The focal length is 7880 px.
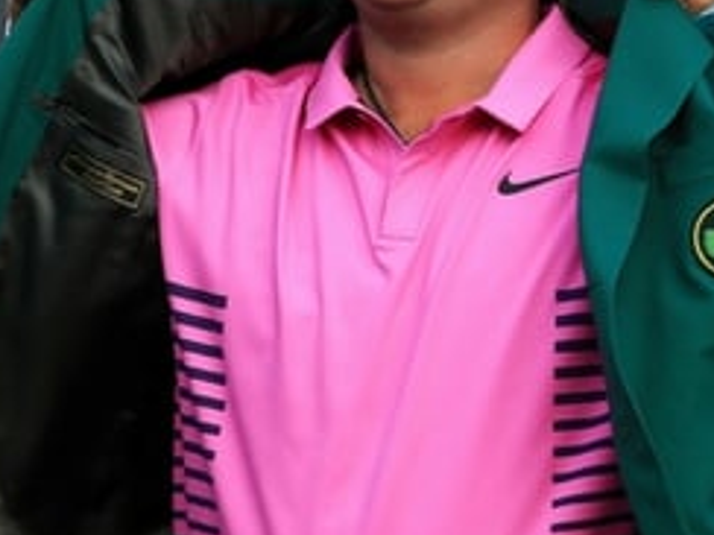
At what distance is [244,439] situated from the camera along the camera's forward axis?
881 cm

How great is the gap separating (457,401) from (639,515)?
0.28m

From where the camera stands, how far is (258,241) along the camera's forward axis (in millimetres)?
8913

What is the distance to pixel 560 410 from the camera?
28.2 feet

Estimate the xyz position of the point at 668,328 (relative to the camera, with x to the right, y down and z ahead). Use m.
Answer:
(0.33, 0.07, 8.45)

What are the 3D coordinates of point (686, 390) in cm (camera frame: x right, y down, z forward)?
(35, 13, 843)

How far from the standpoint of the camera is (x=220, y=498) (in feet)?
29.0

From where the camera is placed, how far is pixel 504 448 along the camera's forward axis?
8.55 meters

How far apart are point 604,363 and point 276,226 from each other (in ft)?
2.02

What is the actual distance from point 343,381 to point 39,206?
0.58 meters

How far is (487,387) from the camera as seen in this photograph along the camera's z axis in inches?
337

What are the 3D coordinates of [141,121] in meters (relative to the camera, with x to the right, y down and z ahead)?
(-0.25, -0.17, 9.14)

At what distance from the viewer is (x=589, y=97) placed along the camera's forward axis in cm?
893

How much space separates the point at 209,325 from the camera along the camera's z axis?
8.94 m

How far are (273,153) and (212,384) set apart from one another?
1.01 feet

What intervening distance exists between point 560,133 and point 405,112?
259mm

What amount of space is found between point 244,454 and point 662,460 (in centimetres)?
65

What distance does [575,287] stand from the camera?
859cm
